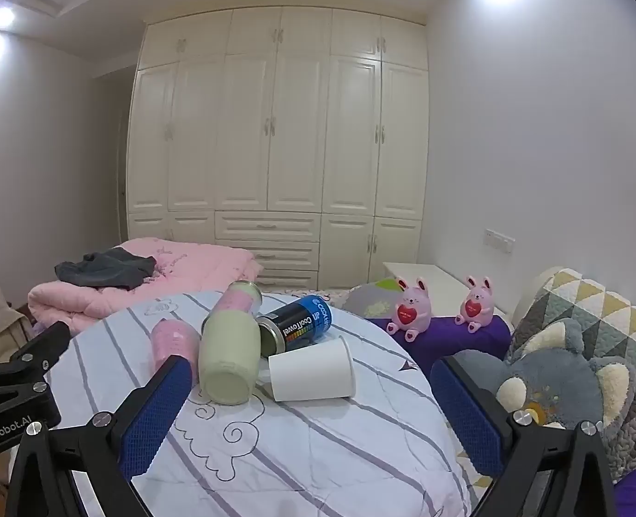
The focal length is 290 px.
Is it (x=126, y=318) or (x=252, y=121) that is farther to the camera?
(x=252, y=121)

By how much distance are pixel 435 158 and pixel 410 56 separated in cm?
91.0

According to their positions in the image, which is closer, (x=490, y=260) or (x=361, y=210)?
(x=490, y=260)

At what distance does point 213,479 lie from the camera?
0.578ft

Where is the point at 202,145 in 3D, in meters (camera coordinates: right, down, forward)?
(-0.845, -0.847, 1.878)

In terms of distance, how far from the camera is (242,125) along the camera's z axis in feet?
6.112

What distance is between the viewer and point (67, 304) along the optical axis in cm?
78.2

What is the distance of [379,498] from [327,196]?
77.99 inches

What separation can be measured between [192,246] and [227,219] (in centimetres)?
54.5

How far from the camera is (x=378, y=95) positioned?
1859 millimetres

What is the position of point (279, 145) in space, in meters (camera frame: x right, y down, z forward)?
(-0.269, -0.812, 1.923)

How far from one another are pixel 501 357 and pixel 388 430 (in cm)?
70.4

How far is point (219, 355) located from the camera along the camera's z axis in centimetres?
27.5

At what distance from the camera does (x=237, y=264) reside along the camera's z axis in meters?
1.430

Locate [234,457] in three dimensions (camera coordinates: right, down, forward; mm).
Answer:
(-76, 179, 205)

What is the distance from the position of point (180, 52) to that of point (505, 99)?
2262 mm

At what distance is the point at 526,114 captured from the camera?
2.969ft

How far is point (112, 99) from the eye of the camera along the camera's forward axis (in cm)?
251.6

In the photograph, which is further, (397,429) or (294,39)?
(294,39)

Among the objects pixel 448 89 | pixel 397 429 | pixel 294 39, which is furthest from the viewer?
pixel 294 39

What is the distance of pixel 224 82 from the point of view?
1.754m

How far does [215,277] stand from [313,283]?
1.076 m

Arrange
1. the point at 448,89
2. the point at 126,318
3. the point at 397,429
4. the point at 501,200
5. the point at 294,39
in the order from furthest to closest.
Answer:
the point at 294,39 > the point at 448,89 > the point at 501,200 > the point at 126,318 > the point at 397,429
